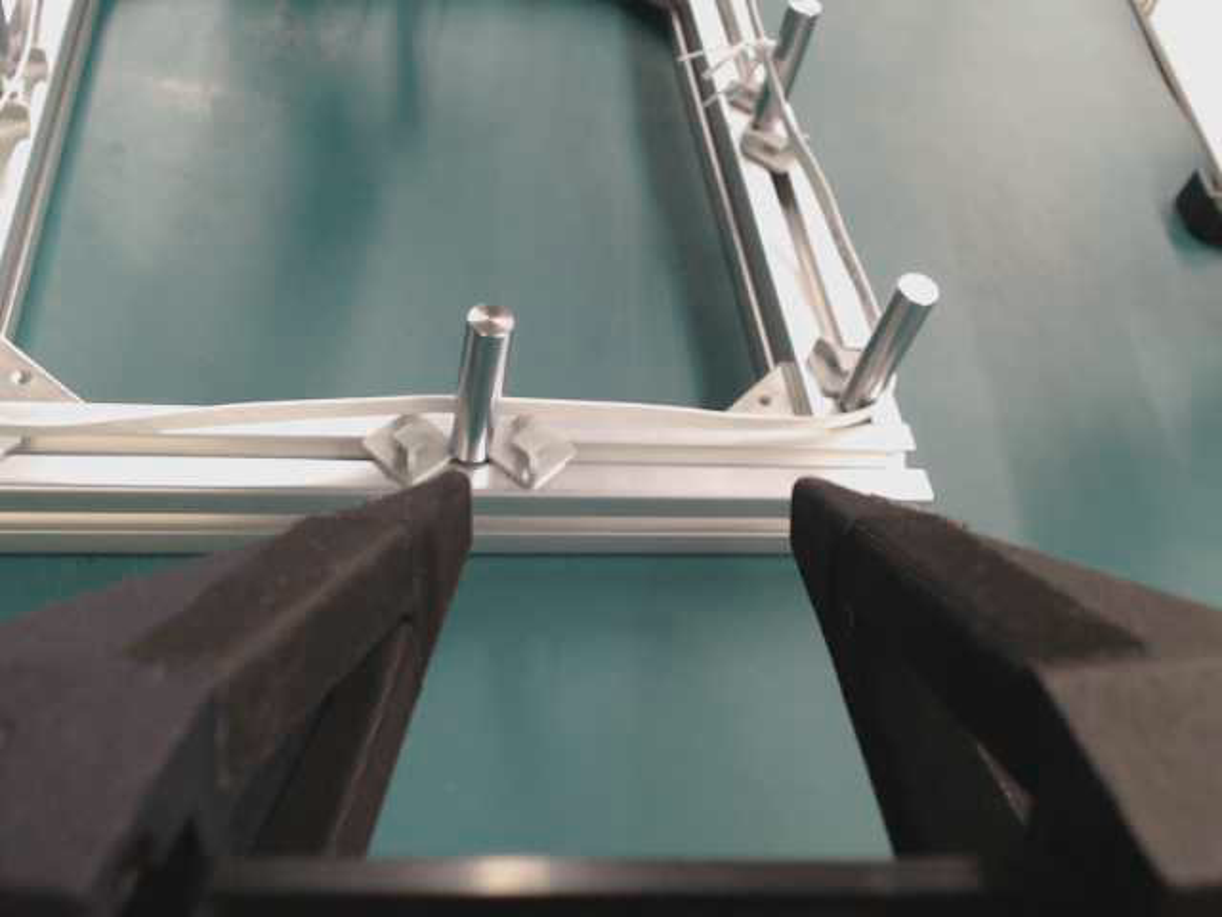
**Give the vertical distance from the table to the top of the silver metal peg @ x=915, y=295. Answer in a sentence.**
Measured up from the table, the highest point of the silver metal peg @ x=915, y=295 is at 8.1 cm.

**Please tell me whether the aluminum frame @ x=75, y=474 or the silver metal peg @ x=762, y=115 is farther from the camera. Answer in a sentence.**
Of the aluminum frame @ x=75, y=474 and the silver metal peg @ x=762, y=115, the one farther from the camera is the silver metal peg.

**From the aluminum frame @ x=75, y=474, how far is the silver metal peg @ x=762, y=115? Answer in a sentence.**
The distance of the aluminum frame @ x=75, y=474 from the silver metal peg @ x=762, y=115 is about 28.5 cm.

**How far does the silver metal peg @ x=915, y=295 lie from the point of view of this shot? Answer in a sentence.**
From where the picture was taken, the silver metal peg @ x=915, y=295 is about 34.4 cm away.

